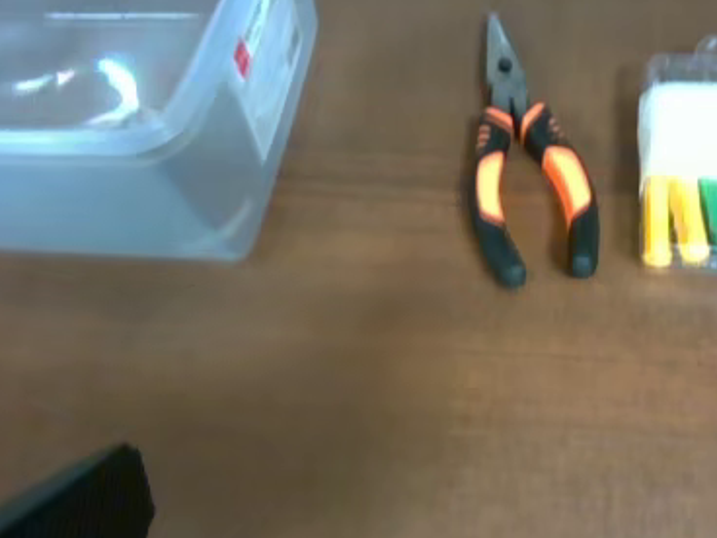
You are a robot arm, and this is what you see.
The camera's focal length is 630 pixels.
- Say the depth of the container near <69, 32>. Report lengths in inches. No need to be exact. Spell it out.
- fifteen inches
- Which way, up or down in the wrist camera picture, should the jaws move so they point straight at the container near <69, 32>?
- up
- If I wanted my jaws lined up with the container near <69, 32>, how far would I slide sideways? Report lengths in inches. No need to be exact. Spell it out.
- nine inches to the left
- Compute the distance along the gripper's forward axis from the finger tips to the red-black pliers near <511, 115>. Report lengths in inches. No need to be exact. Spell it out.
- nine inches
